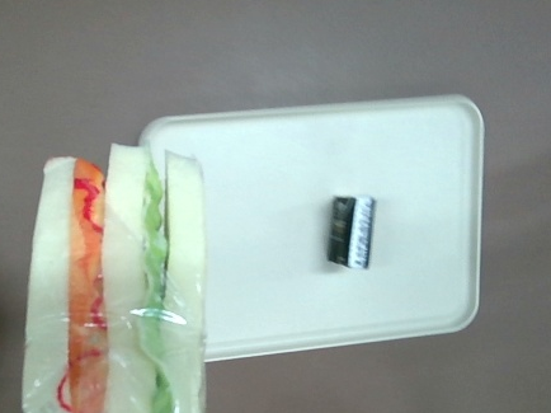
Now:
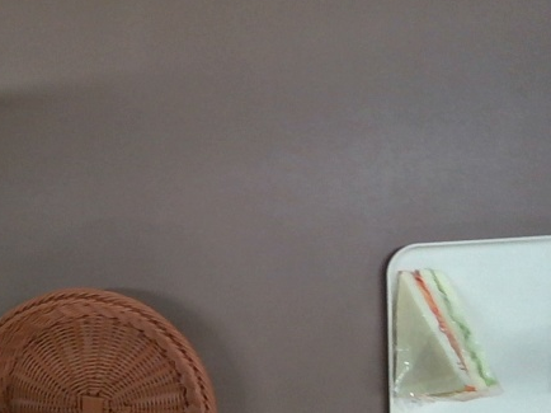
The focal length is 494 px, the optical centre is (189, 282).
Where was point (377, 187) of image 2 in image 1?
[127, 54]
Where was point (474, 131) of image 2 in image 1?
out of view
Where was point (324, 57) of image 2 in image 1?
out of view
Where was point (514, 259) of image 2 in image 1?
[272, 134]
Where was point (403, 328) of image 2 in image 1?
hidden
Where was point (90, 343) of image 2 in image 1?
out of view
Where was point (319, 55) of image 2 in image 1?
out of view
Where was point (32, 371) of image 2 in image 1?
out of view
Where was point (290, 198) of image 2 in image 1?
[29, 66]
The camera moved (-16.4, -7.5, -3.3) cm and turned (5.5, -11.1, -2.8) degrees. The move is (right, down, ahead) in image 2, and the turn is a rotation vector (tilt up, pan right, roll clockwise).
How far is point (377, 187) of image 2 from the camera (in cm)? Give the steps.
Match in image 1: (127, 54)
Lens distortion: small
Without the rotation = (127, 54) rotated by (-5.5, 11.1, 2.8) degrees = (233, 110)
Shift in x = 233 - 377 = -144 px
Pixels from centre = 233 - 189 = 44 px
Depth = (focal length · move right - pixels from centre · move ahead) / shift = (494 · (-16.4) - 44 · (-3.3)) / (-144) = (-8101.6 - (-145.2)) / (-144) = -7956.4 / (-144) = 55.3 cm
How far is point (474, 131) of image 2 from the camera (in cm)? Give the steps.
Match in image 1: out of view, so can't triangulate
Depth ≈ 53.0 cm
